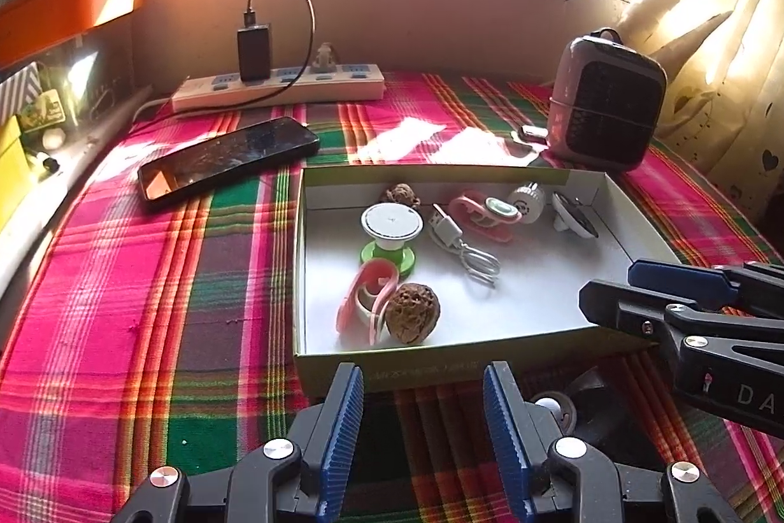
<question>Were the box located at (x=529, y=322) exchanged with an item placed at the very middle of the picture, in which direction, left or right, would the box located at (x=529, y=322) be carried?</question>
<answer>Left</answer>
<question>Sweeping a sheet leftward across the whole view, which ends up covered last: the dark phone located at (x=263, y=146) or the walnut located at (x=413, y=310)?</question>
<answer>The dark phone</answer>
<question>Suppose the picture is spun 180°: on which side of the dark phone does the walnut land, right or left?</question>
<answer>Left</answer>
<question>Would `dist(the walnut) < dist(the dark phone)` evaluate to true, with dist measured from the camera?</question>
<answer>Yes</answer>
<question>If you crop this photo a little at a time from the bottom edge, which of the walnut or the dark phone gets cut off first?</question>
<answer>The walnut</answer>
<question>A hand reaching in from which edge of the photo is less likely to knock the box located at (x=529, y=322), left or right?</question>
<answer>Left</answer>
